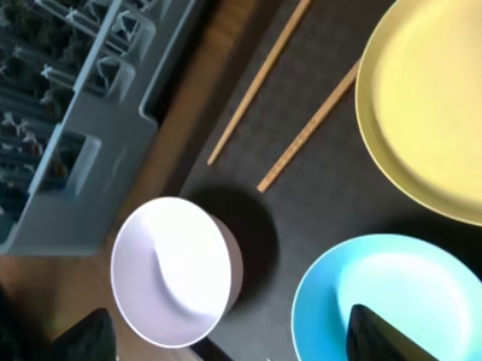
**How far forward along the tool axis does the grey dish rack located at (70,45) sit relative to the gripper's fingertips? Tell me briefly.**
400 millimetres in the pointing direction.

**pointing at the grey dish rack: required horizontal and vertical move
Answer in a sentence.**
The offset is 176 millimetres to the left and 46 millimetres up.

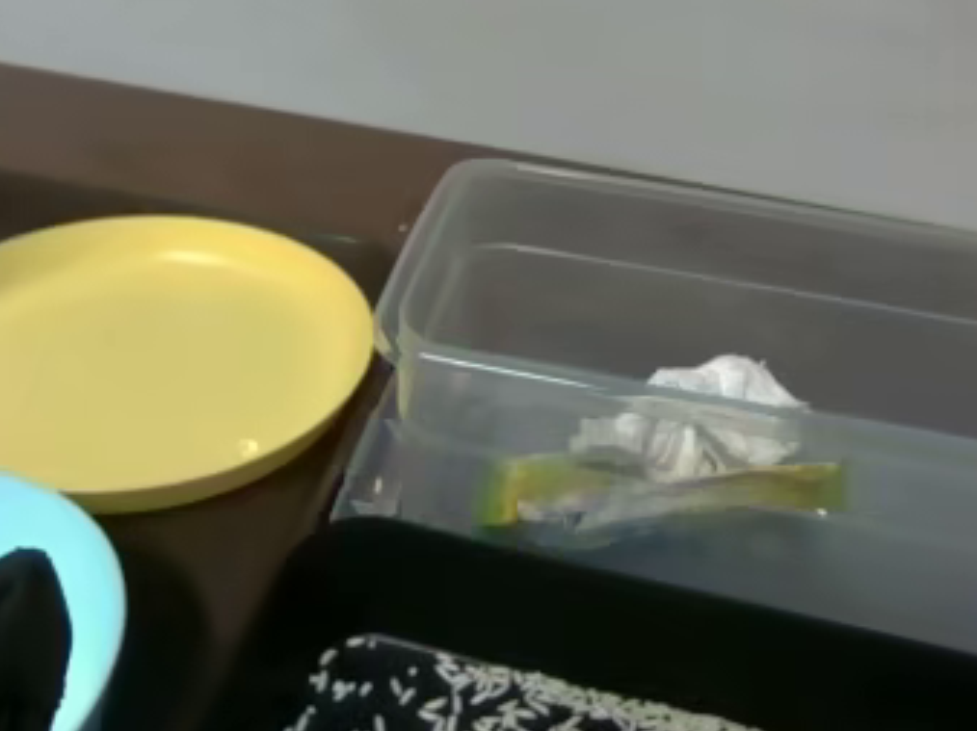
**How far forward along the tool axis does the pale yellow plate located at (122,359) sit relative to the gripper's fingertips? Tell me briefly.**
259 millimetres in the pointing direction.

